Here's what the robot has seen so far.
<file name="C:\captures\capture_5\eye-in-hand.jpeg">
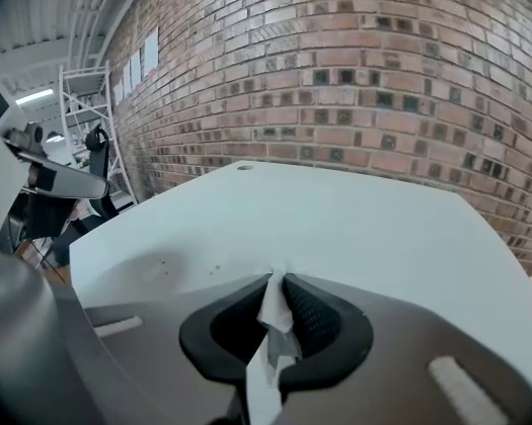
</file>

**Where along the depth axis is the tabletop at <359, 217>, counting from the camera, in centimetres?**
22.9 cm.

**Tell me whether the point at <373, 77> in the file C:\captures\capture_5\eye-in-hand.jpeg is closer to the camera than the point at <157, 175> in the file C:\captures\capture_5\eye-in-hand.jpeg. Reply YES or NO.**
YES.

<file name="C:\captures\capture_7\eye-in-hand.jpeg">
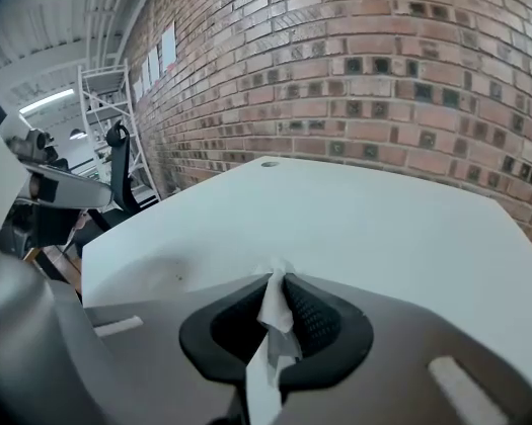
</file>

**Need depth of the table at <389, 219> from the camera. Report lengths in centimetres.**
19.3 cm.

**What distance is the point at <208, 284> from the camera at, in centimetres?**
14.9 cm.

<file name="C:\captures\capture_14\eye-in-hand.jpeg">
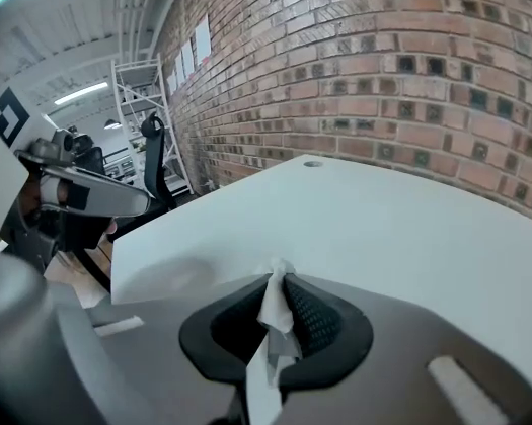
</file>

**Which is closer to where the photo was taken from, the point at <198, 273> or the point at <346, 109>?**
The point at <198, 273>.

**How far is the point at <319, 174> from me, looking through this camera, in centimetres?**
36.0 cm.

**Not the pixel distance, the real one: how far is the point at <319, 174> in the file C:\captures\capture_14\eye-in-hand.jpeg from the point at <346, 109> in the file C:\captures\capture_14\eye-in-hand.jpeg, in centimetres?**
23.1 cm.

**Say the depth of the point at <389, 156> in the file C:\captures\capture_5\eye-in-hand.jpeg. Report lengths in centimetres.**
35.3 cm.

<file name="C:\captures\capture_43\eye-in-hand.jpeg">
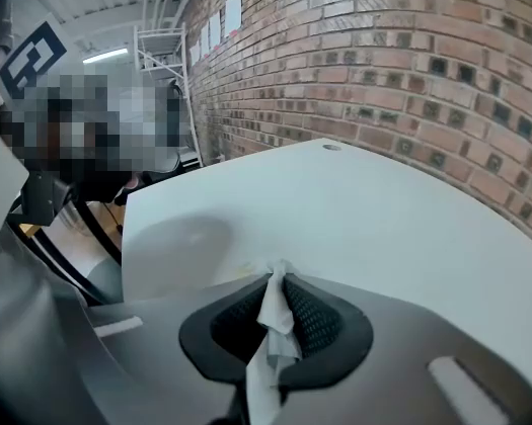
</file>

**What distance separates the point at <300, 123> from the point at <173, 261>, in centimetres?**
64.9 cm.

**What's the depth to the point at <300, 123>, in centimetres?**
57.3 cm.

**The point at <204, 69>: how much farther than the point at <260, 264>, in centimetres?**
90.5 cm.

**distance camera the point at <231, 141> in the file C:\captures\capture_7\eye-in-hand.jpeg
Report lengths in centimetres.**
66.0 cm.

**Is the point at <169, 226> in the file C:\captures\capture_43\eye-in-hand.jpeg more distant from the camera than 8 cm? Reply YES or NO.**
YES.

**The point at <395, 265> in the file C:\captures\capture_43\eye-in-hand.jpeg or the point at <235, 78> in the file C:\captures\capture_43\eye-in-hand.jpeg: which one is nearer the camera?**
The point at <395, 265> in the file C:\captures\capture_43\eye-in-hand.jpeg.

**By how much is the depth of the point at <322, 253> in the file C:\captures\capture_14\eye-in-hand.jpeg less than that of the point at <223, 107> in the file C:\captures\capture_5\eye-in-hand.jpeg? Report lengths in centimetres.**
37.6 cm.

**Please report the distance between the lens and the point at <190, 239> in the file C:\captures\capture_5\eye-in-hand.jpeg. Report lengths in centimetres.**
21.5 cm.

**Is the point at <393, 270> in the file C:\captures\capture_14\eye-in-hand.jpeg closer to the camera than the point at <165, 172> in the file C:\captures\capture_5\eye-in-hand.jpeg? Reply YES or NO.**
YES.

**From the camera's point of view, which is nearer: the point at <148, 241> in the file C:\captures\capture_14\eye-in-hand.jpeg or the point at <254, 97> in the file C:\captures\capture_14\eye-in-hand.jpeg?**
The point at <148, 241> in the file C:\captures\capture_14\eye-in-hand.jpeg.

